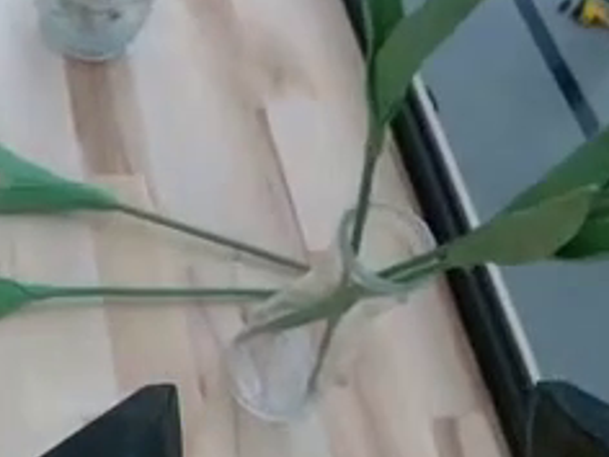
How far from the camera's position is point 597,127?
2.28 meters

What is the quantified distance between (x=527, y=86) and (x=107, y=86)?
1896 millimetres

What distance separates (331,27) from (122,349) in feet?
1.07

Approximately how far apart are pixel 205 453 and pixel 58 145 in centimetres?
20.3

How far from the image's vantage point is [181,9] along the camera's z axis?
23.61 inches

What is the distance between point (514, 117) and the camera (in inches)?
85.35

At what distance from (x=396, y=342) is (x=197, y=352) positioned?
5.04 inches

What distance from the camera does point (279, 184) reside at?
54.5 cm

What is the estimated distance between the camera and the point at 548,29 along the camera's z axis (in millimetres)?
2447

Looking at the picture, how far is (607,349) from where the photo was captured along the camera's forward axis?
1841mm

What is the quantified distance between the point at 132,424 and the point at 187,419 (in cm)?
35.7

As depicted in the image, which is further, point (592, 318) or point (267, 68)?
point (592, 318)

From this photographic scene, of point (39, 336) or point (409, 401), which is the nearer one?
point (39, 336)

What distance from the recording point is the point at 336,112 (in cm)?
60.3

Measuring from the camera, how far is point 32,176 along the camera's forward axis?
45.8 centimetres

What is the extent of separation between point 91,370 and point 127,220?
9.8 centimetres

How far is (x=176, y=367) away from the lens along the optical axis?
44.7 cm

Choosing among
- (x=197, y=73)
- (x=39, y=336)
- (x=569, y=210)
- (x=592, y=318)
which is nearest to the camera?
(x=569, y=210)

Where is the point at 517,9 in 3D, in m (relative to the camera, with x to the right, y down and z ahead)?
(0.604, -0.622, 2.443)

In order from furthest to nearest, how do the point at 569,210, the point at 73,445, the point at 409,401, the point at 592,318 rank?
1. the point at 592,318
2. the point at 409,401
3. the point at 569,210
4. the point at 73,445

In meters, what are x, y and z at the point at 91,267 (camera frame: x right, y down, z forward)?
(-0.119, 0.022, 0.461)

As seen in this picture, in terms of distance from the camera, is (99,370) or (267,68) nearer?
(99,370)

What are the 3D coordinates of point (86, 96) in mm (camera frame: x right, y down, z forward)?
(-137, -82, 524)
